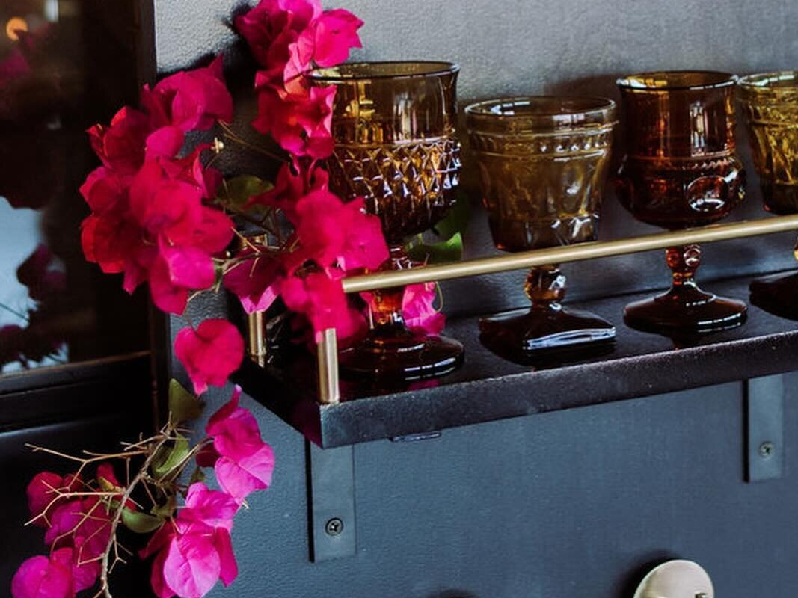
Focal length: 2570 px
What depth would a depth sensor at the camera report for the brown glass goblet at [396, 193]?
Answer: 1.36 m
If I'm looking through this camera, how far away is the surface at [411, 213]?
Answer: 1.37 m
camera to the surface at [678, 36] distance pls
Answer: 1.55 m
